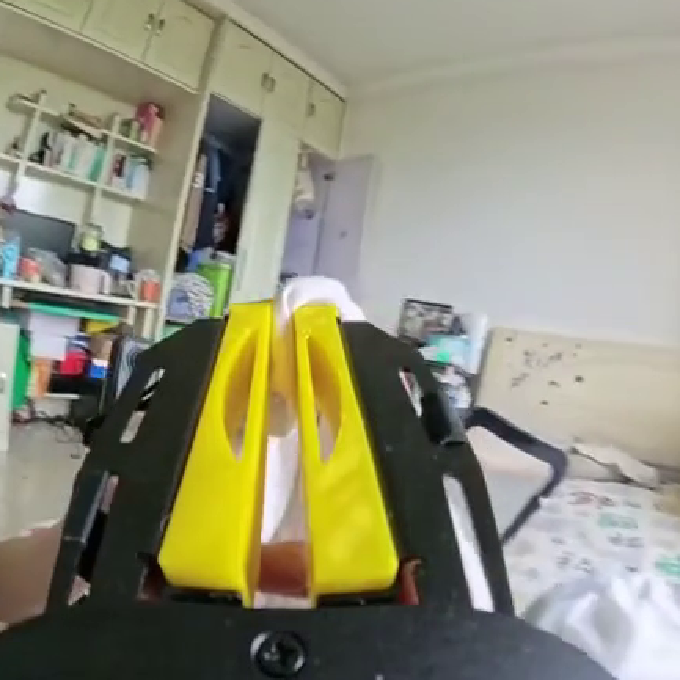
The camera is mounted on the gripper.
How do the surface at [27, 259] and the surface at [176, 79] compare, which is closer to the camera? Answer in a sentence.
Answer:
The surface at [27, 259] is closer to the camera.
How do the surface at [0, 91] and the surface at [380, 247] compare, which is closer to the camera? Answer in a sentence.
Answer:
The surface at [0, 91] is closer to the camera.
How do the surface at [454, 234] and the surface at [573, 281] compare, which is closer to the camera? Answer in a sentence.
Answer:
The surface at [573, 281] is closer to the camera.
Work out how far the surface at [120, 209] is from the camera's viewpoint. Tell me briefly.
Answer:
About 2.70 meters.
Could you work out the distance between the surface at [0, 91] and the surface at [573, 281]? Tell me briefly.
Answer:
Approximately 3.65 meters.
What is the true 3D distance from the surface at [380, 247] to the surface at [176, 79]? Tell me briefly.
Answer:
Close to 1.84 meters.
Determine the distance from the surface at [120, 209] to the surface at [27, 259]. Tell me briefly.
Answer:
About 0.86 meters apart.
